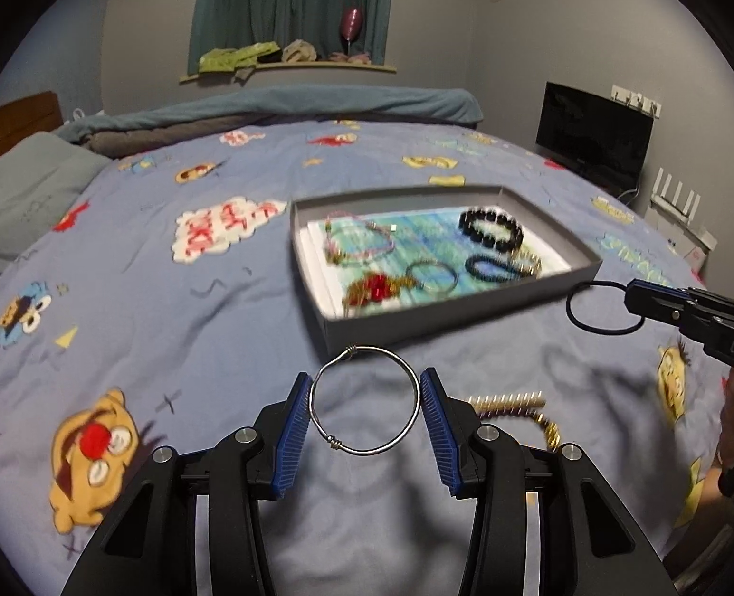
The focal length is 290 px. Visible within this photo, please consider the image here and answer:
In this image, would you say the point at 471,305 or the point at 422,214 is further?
the point at 422,214

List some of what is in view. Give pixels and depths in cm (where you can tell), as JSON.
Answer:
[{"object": "blue cartoon bedspread", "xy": [155, 278], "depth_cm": 23.1}, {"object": "monitor", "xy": [594, 136]}, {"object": "gold bead bracelet", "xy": [516, 404]}, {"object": "silver wire bangle", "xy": [368, 354]}, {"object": "grey tray", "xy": [330, 321], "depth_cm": 16.8}]

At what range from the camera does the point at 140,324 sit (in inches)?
7.36

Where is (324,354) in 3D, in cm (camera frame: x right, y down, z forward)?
(-2.9, 3.8, 19.3)

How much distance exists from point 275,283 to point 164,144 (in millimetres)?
937

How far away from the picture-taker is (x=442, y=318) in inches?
7.66

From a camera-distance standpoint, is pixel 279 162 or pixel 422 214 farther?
pixel 279 162

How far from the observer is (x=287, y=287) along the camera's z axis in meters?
0.242

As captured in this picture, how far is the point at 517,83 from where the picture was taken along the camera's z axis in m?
1.447

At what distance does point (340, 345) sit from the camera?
182 millimetres

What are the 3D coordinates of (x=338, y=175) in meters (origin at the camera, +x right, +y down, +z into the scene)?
(-0.048, -0.206, 0.459)

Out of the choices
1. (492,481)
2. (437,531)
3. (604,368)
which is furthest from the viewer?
(604,368)

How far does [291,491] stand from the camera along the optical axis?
4.72 inches

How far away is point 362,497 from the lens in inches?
4.82

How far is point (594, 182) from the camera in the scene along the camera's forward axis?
43.70 inches

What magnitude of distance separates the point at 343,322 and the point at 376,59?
2.445 meters

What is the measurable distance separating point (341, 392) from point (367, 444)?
3.6 cm

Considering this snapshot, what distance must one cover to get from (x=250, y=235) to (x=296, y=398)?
24.5 cm
